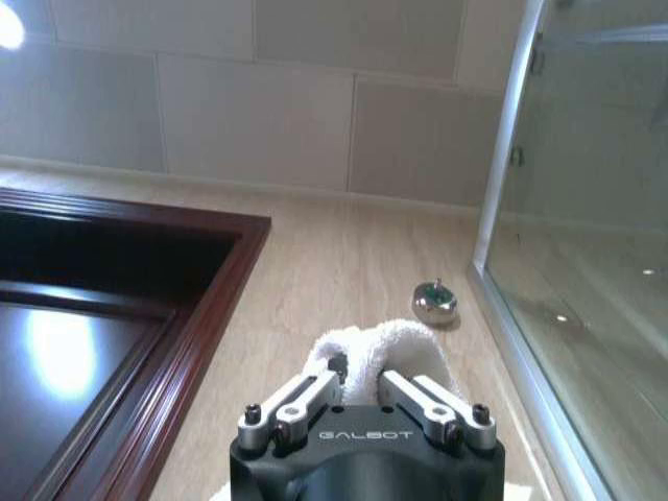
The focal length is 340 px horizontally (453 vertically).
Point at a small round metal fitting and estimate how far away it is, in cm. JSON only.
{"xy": [433, 303], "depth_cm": 67.2}
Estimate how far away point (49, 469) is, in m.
0.511
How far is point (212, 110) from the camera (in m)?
1.061
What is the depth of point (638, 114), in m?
0.448
